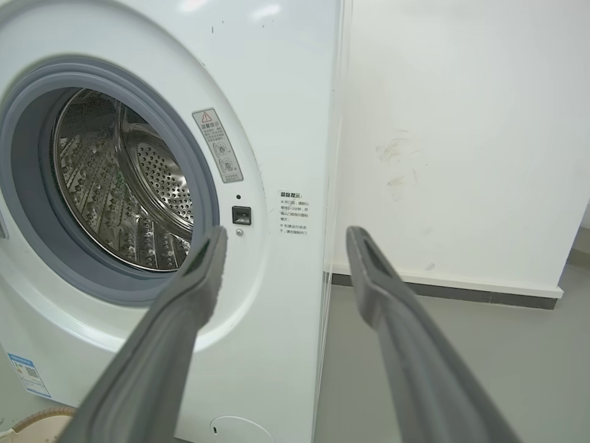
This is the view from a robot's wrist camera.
Would you say the point at 390,69 is behind the point at 126,33, depth-wise, from the camera's view?
yes
Say the depth of the point at 371,381. Give it in centimetres. A rough figure will do.
70
Is it the point at 258,314 or the point at 479,170 that's closer to the camera?
point at 258,314
distance from the point at 385,29 to the point at 126,33 (centimetres)? A rough figure will do.
67
I want to know how far the point at 55,320 is from the camera. Give it in centimetres. A rough figure will do.
48
Need depth of the point at 385,29 from the camera. Give it in centimetres. A rough figure will do.
75
Any idea how far the point at 55,320 is from the point at 479,170 (centimetres)? A rough figure will do.
101
